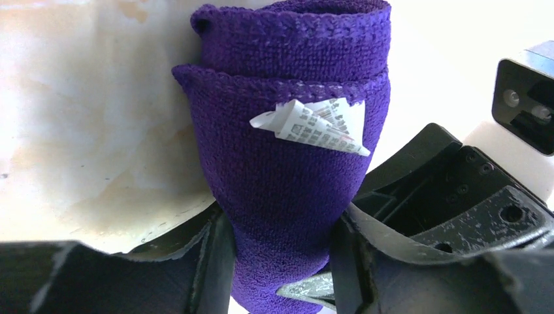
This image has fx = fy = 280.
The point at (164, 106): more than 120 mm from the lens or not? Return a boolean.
False
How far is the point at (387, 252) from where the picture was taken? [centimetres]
Measured from the camera, the point at (387, 252) is 6.7 cm away.
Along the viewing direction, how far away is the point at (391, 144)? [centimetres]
The z-distance from the camera to the point at (391, 144) is 31.7 cm.
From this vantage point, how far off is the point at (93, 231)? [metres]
The point at (93, 231) is at a depth of 0.103 m.
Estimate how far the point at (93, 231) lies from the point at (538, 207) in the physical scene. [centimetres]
The vector from the point at (538, 207) to the point at (93, 231) has a length of 18.1 cm.
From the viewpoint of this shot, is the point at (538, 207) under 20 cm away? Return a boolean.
True
